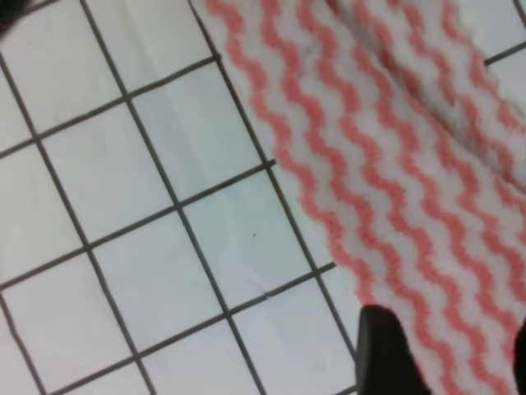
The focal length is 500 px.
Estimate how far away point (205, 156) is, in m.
0.20
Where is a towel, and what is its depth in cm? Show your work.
Location: (394, 148)
Opposite edges: (317, 220), (518, 110)
Size in the image = √((518 - 317)² + (220 - 110)²) = 229 px
Physical size ≈ 9.3 cm
Depth = focal length × physical size / size in the image = 500 × 9.3 / 229 = 20.3 cm
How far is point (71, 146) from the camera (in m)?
0.20
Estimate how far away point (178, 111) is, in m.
0.20
